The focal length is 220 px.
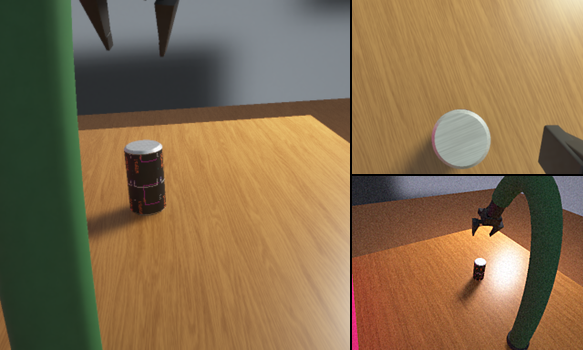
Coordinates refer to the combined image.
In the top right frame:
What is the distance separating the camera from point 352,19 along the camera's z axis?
38.3 centimetres

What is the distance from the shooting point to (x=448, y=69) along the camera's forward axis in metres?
0.375

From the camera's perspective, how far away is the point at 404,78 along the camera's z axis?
37.3 centimetres

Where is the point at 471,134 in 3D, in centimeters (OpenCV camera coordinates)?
(0.3, 5.2, 24.5)

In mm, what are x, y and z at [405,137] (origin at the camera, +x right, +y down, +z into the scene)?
(-105, 86, 363)

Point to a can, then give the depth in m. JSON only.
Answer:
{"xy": [461, 138], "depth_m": 0.244}

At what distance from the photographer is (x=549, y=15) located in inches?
15.13

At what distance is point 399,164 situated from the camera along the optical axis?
1.178 ft

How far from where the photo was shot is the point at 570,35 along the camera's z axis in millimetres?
381

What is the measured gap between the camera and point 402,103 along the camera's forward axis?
0.369 metres

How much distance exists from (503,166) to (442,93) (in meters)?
0.153

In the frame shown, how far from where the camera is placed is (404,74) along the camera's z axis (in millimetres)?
374

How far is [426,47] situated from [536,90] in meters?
0.194
